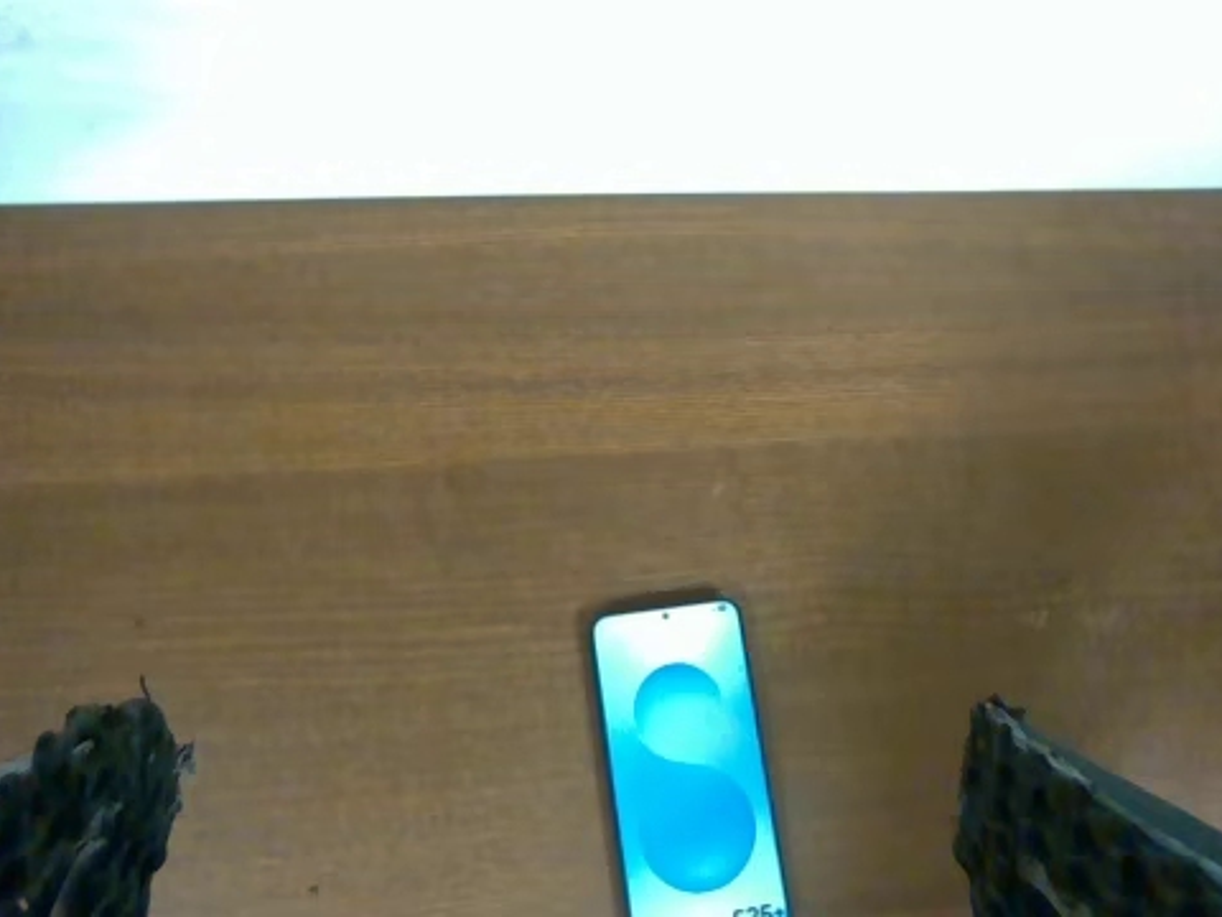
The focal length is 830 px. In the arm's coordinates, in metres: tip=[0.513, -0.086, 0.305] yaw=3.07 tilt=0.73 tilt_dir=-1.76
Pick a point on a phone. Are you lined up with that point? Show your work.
Phone: at (698, 844)
Going straight down, the gripper lands at: (510, 701)
Gap right in the image: about 0.089 m
Gap up in the image: about -0.064 m
Image right, in the arm's axes = (cos(yaw), sin(yaw)) = (cos(3.07), sin(3.07)) = (-0.997, 0.072)
Image up, in the arm's axes = (-sin(yaw), cos(yaw)) = (-0.072, -0.997)
Move = gap right * image right + gap up * image up = 0.089 * (-0.997, 0.072) + (-0.064) * (-0.072, -0.997) = (-0.084, 0.070) m
Goal = tip + move = (0.513, -0.086) + (-0.084, 0.070) = (0.429, -0.016) m
Length of the move = sqrt((-0.084)^2 + 0.070^2) = 0.109 m
Lined up (within 0.02 m)? 0.109 >= 0.02, so no
